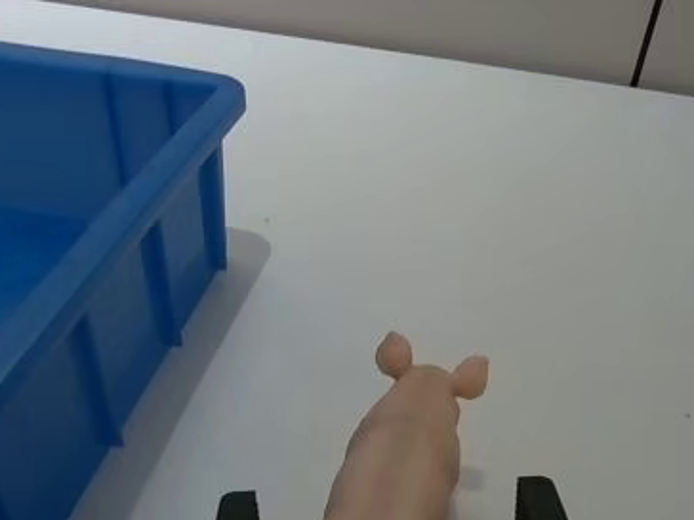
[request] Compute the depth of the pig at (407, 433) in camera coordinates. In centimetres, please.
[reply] Roughly 17.6 cm.
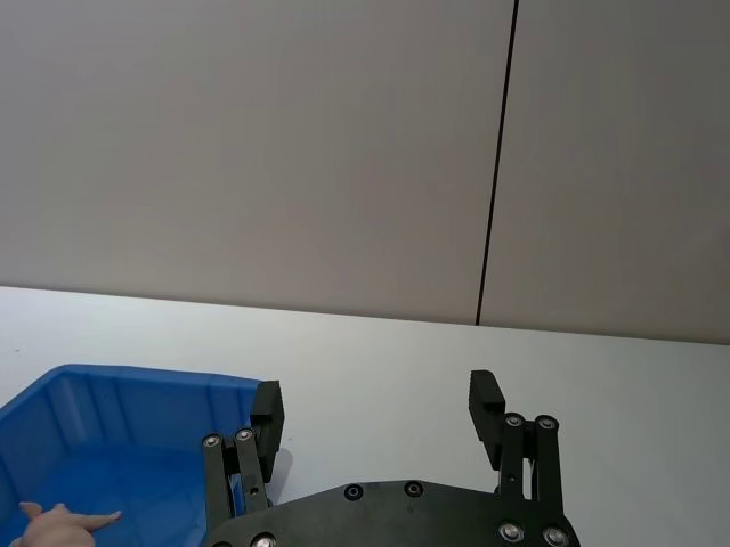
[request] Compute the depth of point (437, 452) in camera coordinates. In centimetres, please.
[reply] Roughly 35.8 cm.
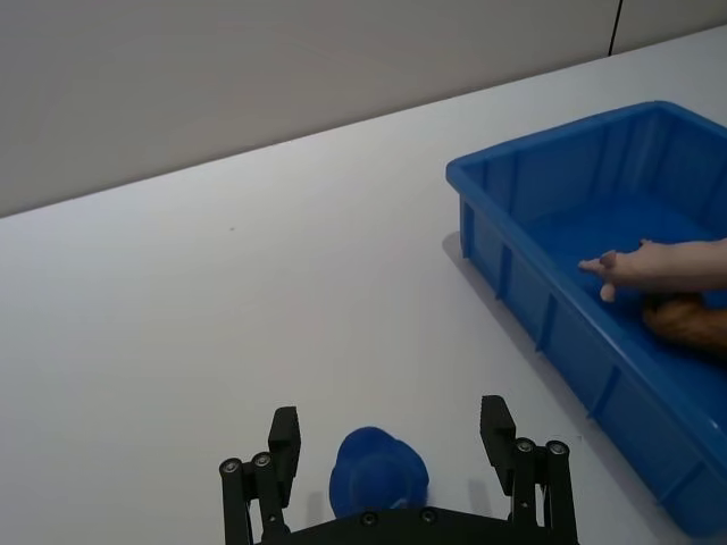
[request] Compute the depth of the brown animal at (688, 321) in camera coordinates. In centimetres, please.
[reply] Roughly 23.7 cm.
